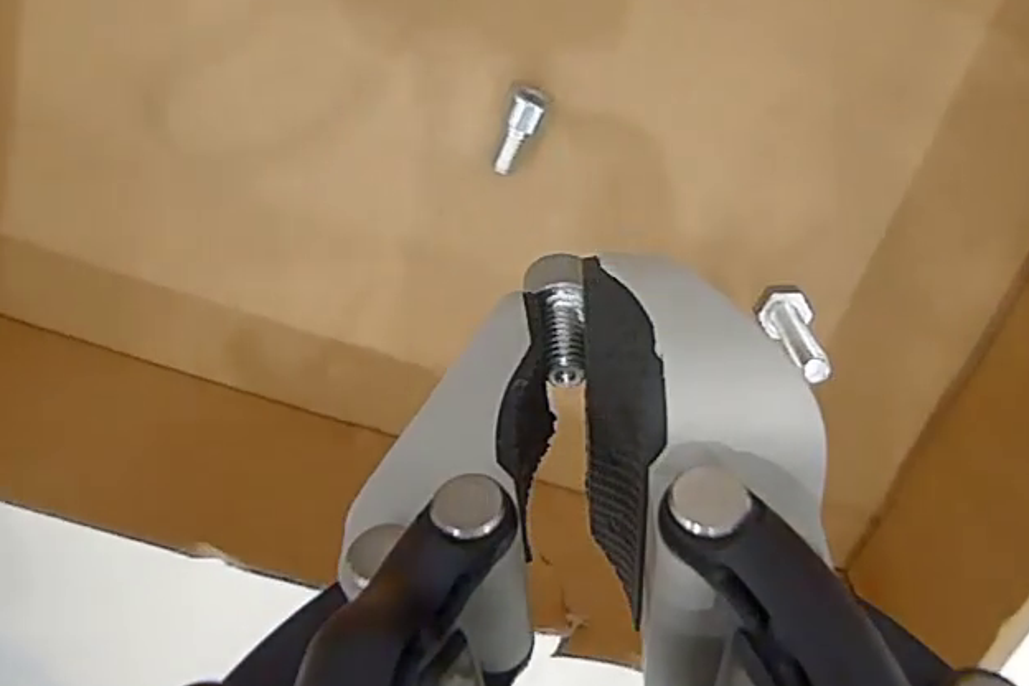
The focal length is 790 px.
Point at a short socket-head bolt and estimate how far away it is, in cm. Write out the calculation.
Pixel: (518, 126)
Opposite edges: (511, 173), (533, 88)
Apparent size = sqrt((533 - 511)^2 + (173 - 88)^2) = 88 px
Actual size ≈ 2.2 cm
Distance from the camera = focal length * actual size / apparent size = 790 * 2.2 / 88 = 19.8 cm
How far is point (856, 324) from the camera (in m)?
0.221
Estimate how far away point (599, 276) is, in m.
0.122
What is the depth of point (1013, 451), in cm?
19.8
